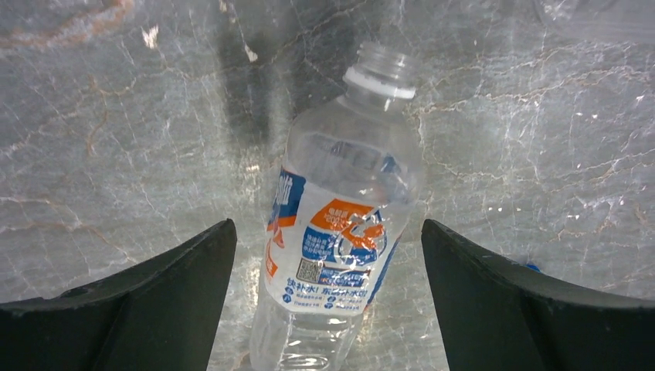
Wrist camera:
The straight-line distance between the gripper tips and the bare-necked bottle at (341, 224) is 1.2 cm.
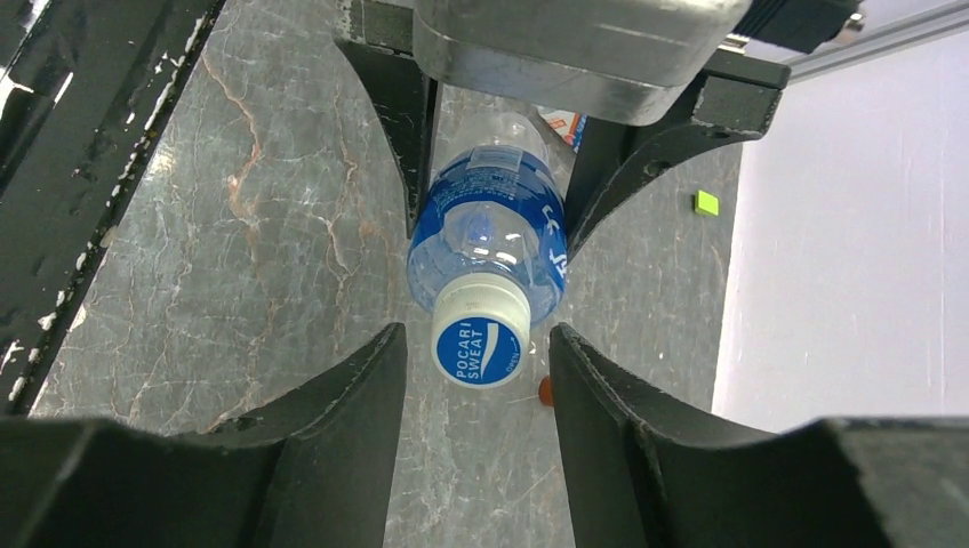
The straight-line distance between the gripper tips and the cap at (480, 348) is 0.8 cm.
